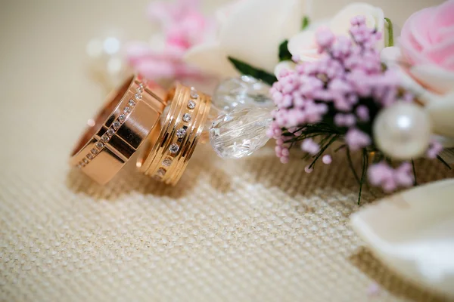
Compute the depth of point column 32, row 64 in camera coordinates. 18.5cm, roughly.
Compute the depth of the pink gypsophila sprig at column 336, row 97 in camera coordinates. 10.8cm, roughly.
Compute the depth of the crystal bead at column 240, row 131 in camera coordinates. 13.2cm, roughly.
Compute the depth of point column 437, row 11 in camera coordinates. 11.2cm, roughly.
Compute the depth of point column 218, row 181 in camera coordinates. 14.6cm, roughly.
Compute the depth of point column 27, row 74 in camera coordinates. 18.3cm, roughly.
